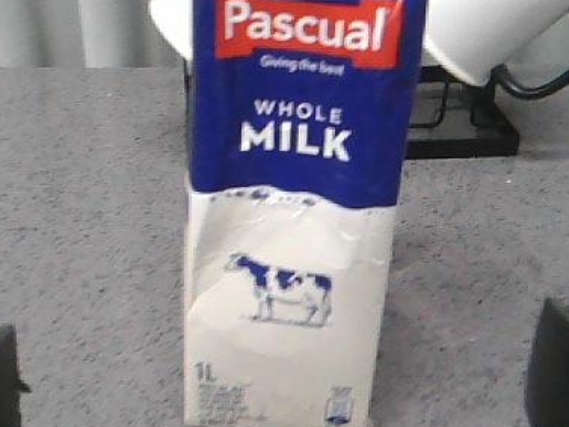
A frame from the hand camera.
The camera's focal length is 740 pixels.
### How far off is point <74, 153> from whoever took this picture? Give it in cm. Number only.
50.4

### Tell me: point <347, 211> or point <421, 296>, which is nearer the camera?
point <347, 211>

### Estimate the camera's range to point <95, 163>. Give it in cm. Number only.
49.3

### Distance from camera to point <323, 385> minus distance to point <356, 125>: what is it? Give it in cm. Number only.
5.5

